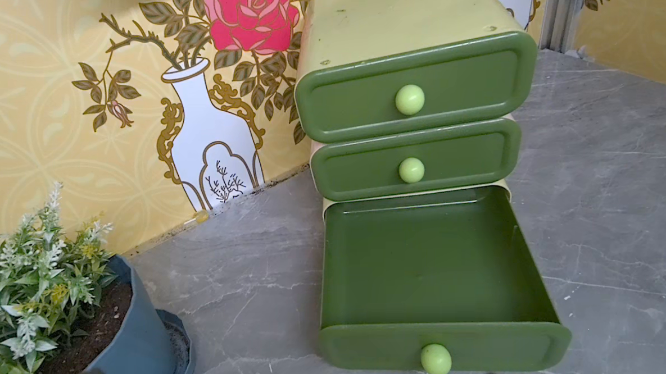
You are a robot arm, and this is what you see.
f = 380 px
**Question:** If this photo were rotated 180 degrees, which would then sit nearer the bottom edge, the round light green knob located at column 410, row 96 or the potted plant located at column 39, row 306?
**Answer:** the round light green knob

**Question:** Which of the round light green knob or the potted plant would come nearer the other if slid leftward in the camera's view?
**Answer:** the round light green knob

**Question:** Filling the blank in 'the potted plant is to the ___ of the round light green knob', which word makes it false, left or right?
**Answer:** right

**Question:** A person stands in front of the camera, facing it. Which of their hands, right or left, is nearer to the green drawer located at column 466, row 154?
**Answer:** left

